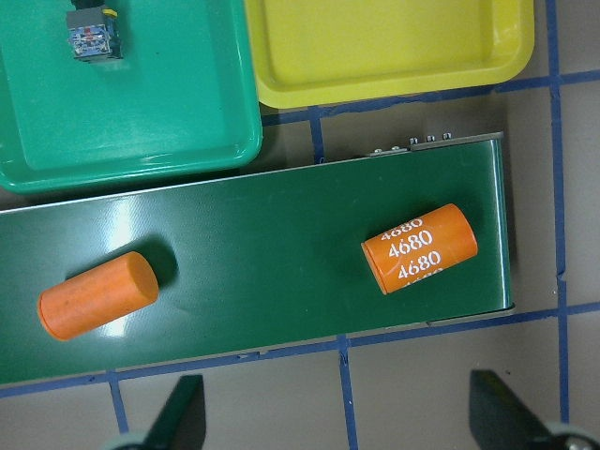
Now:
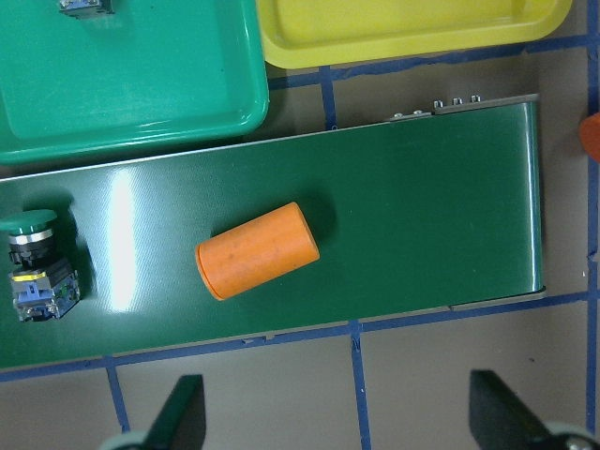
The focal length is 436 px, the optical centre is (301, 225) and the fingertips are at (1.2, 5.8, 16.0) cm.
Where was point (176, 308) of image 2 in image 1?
[176, 327]
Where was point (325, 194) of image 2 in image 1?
[313, 222]
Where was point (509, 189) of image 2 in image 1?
[479, 218]
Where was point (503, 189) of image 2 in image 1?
[474, 218]
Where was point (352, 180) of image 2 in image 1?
[337, 209]
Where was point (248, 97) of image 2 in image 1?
[244, 133]
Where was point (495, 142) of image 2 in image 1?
[465, 176]
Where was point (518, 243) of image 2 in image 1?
[489, 264]
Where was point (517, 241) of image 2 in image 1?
[488, 262]
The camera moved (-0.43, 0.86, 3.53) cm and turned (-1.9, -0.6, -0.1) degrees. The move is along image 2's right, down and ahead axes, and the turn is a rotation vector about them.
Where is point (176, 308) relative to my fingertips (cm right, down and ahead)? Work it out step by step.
In image 1: (176, 327)
Lens distortion: small
Corrected for the turn = (176, 327) rotated by (1.9, 0.6, 0.1) degrees = (182, 311)
Parallax in x = 182 − 176 = 6 px, too small to triangulate
Estimated depth ≈ 34.7 cm
Right of the camera = (x − centre x) × depth / focal length = (176 − 301) × 34.7 / 436 = -9.9 cm
Down from the camera = (y − centre y) × depth / focal length = (308 − 225) × 34.7 / 436 = 6.6 cm
From the fingertips = (right, down, depth) − fingertips = (-9.9, 6.6, 34.7) − (1.2, 5.8, 16.0) = (-11.1, 0.8, 18.7) cm
Between the fingers? no
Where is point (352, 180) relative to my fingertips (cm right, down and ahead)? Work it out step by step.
In image 1: (337, 209)
Lens distortion: small
Corrected for the turn = (337, 209) rotated by (1.9, 0.6, 0.1) degrees = (342, 195)
Parallax in y = 195 − 180 = 15 px
Pixels from centre = 195 − 225 = -30 px
Depth = (focal length × move down − pixels from centre × move ahead) / parallax = (436 × 0.86 − (-30) × 3.53) / 15 = (374.96 − (-105.9)) / 15 = 480.86 / 15 = 32.1 cm
Right of the camera = (x − centre x) × depth / focal length = (352 − 301) × 32.1 / 436 = 3.8 cm
Down from the camera = (y − centre y) × depth / focal length = (180 − 225) × 32.1 / 436 = -3.3 cm
From the fingertips = (right, down, depth) − fingertips = (3.8, -3.3, 32.1) − (1.2, 5.8, 16.0) = (2.6, -9.1, 16.1) cm
Between the fingers? no
